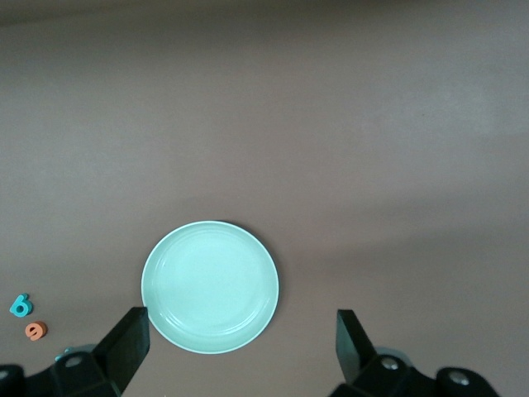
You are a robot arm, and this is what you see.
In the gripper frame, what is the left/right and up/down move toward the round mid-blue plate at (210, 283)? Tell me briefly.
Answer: Move 7.1 cm to the left and 10.3 cm down.
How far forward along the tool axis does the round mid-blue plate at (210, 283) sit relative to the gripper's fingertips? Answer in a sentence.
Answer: In the pointing direction, the distance still to close between the jaws and the round mid-blue plate is 31.1 cm.
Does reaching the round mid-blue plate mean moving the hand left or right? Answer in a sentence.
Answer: The lateral correction needed for the round mid-blue plate is to the left.
